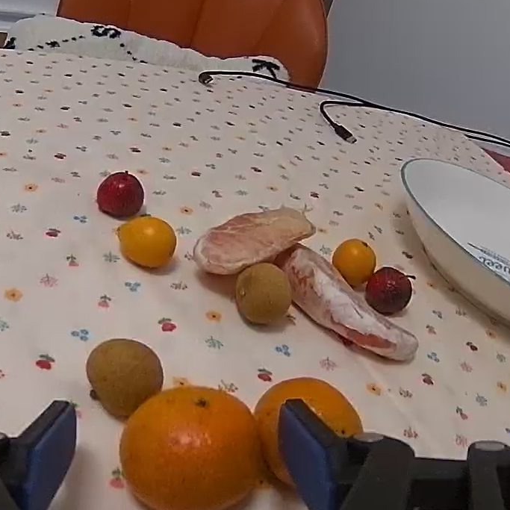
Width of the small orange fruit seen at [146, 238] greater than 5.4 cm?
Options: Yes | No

No

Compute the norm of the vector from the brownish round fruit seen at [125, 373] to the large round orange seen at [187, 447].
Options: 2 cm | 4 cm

4 cm

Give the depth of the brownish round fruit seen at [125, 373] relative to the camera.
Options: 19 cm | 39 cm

19 cm

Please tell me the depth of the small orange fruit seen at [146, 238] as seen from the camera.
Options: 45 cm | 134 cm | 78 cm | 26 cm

26 cm

